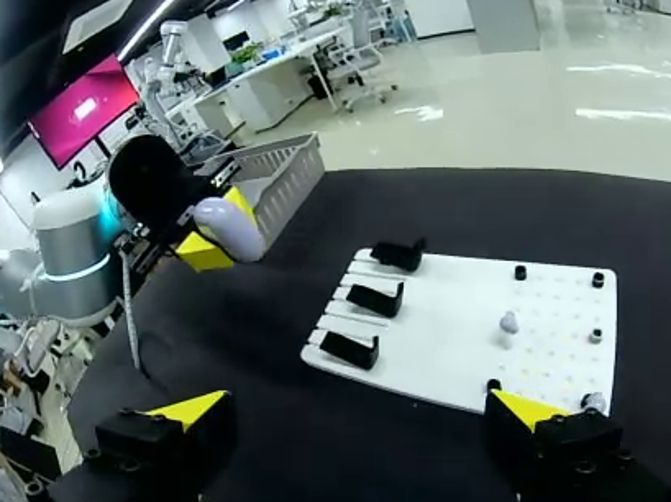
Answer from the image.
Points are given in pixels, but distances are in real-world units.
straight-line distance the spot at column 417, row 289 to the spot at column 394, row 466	0.180 metres
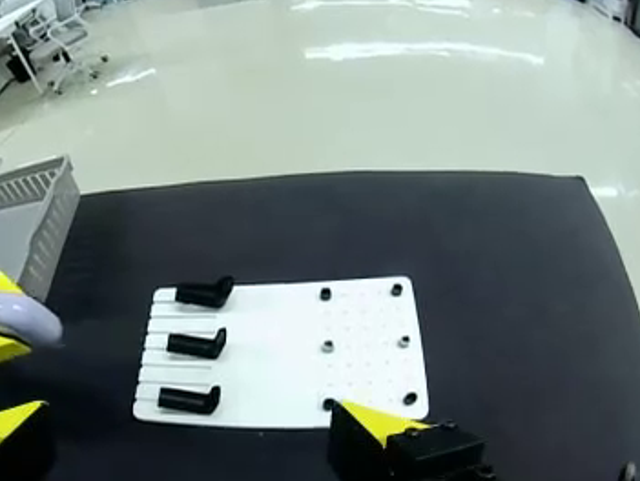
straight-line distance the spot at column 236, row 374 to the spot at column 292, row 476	0.119 metres
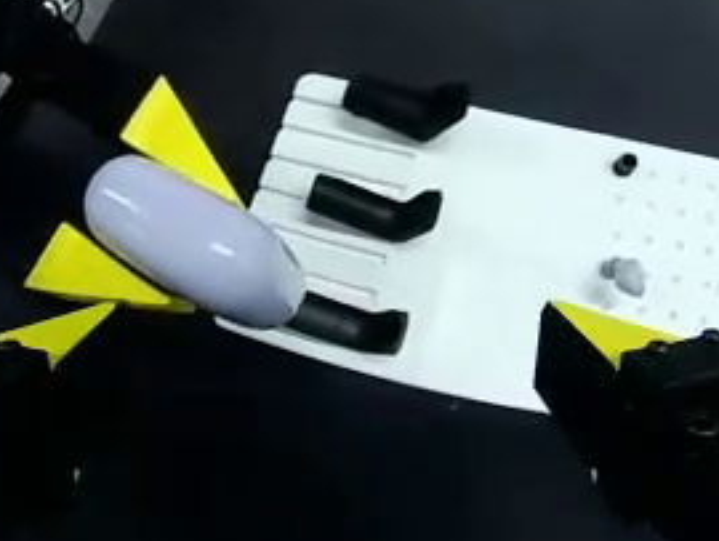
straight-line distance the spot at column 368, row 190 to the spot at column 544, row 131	0.109 metres
